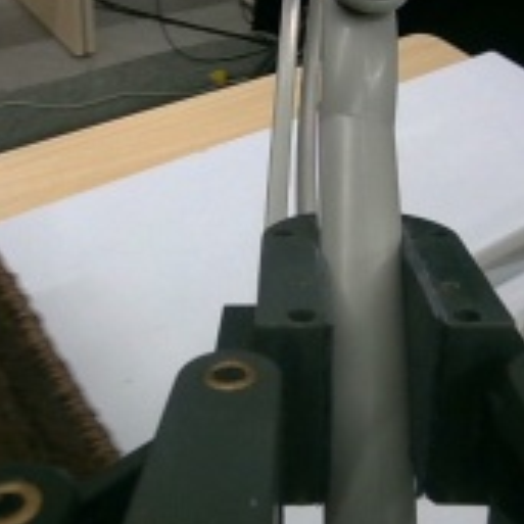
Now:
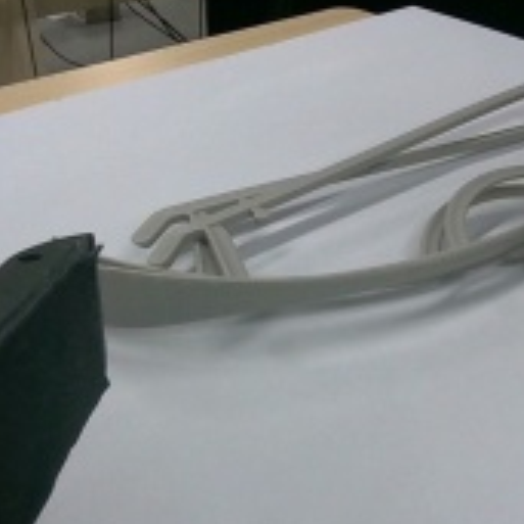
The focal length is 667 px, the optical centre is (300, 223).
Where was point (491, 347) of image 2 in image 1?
out of view
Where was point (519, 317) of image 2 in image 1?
out of view
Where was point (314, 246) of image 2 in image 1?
hidden
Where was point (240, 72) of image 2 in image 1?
hidden
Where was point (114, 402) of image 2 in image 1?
hidden
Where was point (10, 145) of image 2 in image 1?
[178, 204]
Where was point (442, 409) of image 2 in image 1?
out of view
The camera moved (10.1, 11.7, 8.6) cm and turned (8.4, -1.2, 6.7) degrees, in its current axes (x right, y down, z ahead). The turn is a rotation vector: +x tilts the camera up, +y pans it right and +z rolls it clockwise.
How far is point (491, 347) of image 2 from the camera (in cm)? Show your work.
Match in image 1: out of view, so can't triangulate
Depth by eye ≈ 28.0 cm
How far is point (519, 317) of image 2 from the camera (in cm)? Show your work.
Match in image 1: out of view, so can't triangulate
Depth by eye ≈ 29.7 cm
